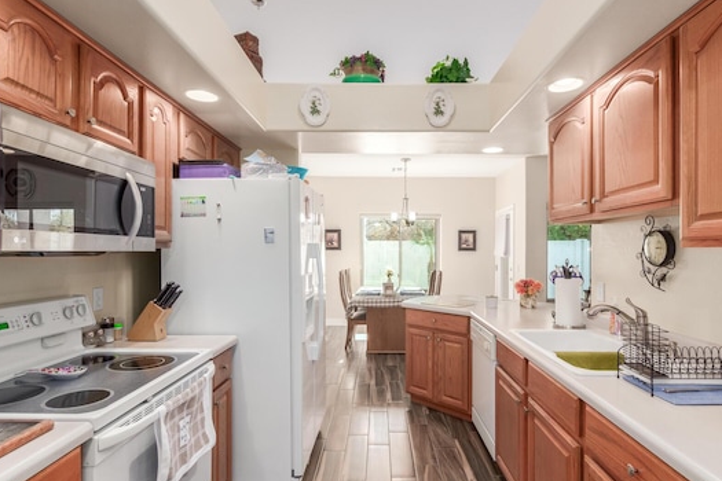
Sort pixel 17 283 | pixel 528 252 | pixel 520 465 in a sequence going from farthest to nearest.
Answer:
pixel 528 252
pixel 520 465
pixel 17 283

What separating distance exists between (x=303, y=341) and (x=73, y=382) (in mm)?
1136

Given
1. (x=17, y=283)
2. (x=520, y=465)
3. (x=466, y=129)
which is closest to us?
(x=17, y=283)

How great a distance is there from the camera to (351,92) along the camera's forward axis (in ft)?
10.0

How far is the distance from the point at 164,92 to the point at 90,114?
0.69 m

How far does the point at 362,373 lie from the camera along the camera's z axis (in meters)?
4.79

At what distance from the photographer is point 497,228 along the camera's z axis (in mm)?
7757

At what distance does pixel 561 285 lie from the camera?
253 centimetres

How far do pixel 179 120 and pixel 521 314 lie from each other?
2603 millimetres

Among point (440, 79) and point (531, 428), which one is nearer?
point (531, 428)

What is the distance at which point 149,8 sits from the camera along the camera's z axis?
63.5 inches

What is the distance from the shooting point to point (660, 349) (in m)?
1.62

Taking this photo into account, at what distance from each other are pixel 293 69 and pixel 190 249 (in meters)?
1.91

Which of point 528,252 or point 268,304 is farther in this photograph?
point 528,252

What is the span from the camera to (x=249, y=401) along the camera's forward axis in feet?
7.93

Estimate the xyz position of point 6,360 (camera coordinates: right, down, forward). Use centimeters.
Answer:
(-130, 44, 163)

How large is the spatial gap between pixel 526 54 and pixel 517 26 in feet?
4.44

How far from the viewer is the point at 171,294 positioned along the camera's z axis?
92.4 inches

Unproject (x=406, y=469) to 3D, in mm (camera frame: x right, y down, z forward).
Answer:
(287, 1440, 2663)

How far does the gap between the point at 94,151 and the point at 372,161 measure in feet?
16.8

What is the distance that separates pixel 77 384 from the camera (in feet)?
5.27

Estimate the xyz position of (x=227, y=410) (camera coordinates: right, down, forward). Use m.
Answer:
(-0.71, 0.91, 2.33)
